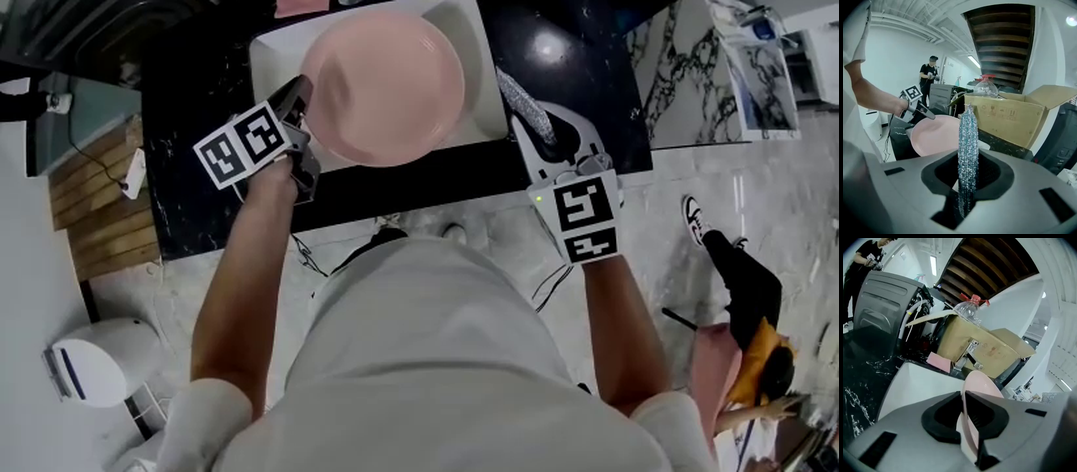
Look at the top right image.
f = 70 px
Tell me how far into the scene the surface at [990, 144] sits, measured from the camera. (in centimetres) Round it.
roughly 37 centimetres
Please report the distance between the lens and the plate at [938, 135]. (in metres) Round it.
roughly 0.33 metres
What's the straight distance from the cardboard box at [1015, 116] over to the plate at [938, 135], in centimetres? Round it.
roughly 43 centimetres
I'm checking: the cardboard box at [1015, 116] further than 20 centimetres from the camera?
yep
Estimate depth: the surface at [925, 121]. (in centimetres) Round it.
roughly 33 centimetres
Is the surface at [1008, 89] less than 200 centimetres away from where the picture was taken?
yep
